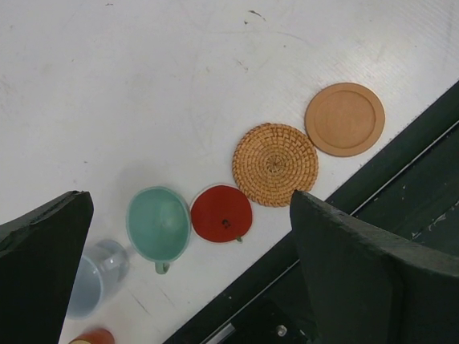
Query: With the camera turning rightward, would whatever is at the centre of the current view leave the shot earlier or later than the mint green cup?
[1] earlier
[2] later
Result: 2
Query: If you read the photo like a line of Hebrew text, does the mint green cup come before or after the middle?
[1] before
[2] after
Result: 2
